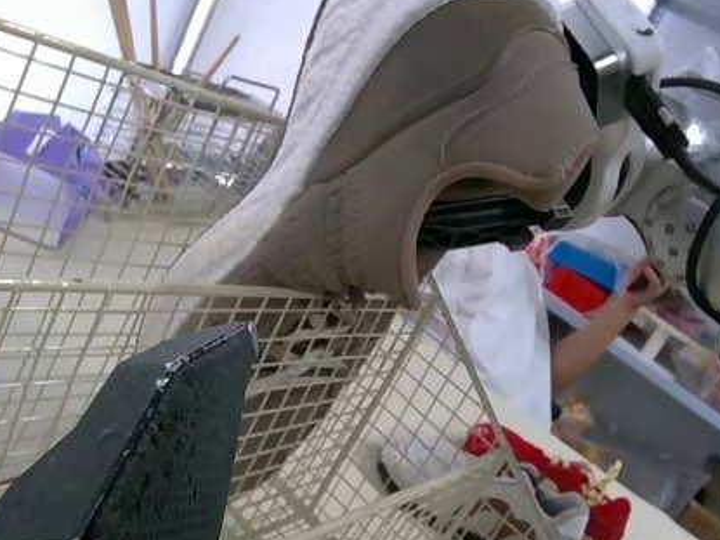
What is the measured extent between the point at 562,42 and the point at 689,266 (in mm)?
159

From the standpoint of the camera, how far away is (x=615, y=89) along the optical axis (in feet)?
0.886

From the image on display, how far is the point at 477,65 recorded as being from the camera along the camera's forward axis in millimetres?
230

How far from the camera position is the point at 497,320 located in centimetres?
107.5

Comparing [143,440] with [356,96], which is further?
[356,96]

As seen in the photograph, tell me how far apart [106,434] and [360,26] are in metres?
0.212

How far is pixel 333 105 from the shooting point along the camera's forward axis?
24.9 cm

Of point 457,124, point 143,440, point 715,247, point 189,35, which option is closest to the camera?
point 143,440

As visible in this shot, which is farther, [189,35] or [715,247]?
[189,35]

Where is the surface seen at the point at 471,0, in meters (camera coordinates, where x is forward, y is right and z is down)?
(0.231, 0.038, -0.091)

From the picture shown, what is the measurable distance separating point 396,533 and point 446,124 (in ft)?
0.768

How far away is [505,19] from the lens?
231 millimetres

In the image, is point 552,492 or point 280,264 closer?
point 280,264

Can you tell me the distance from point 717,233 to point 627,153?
62 millimetres

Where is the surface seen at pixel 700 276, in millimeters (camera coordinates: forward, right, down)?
(337, 175, 3)

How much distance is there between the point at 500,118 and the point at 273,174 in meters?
0.091

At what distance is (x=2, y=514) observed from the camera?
0.201ft

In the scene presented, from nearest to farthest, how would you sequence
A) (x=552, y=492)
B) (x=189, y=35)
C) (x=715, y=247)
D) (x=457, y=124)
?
(x=457, y=124) < (x=715, y=247) < (x=552, y=492) < (x=189, y=35)

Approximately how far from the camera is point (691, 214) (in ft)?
1.090

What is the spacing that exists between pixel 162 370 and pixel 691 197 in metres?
0.322

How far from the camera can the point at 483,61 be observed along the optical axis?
23.0cm

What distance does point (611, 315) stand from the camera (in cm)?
117.1

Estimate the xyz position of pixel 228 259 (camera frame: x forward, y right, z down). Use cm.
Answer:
(26.5, -4.9, -0.4)
